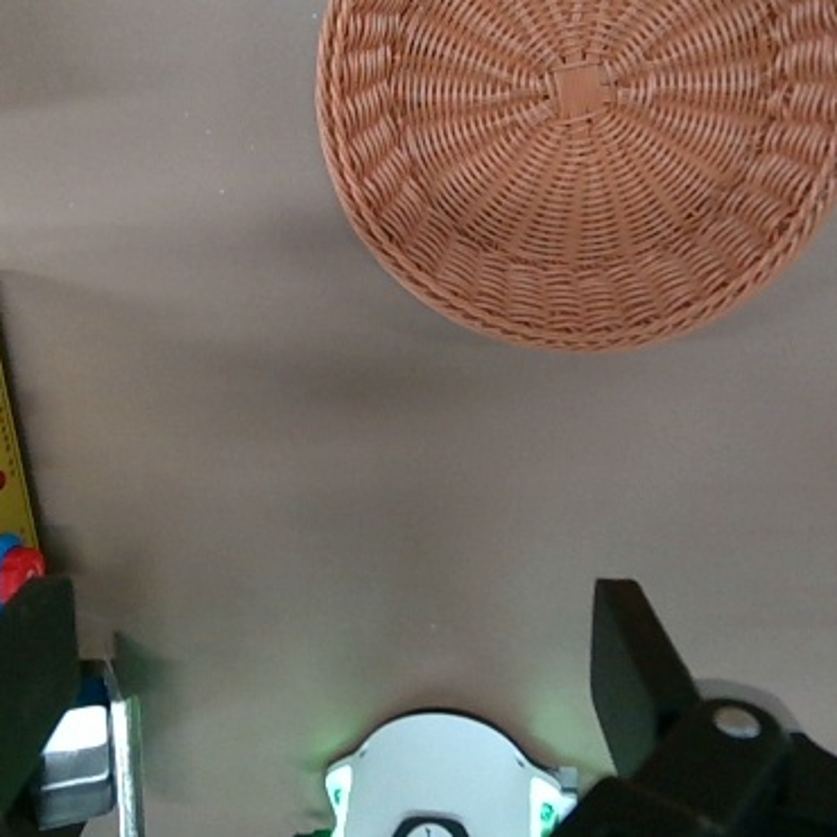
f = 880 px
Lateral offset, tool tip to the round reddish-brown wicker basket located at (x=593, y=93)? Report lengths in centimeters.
right: 12.2 cm
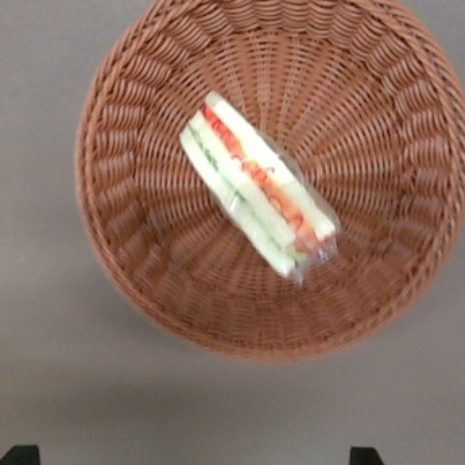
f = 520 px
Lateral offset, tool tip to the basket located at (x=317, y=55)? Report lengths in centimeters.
right: 7.3 cm
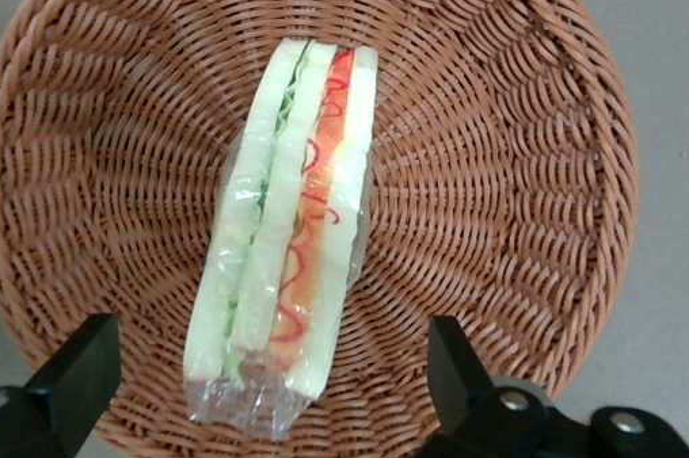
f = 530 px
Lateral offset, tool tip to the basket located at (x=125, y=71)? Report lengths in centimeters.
left: 8.3 cm
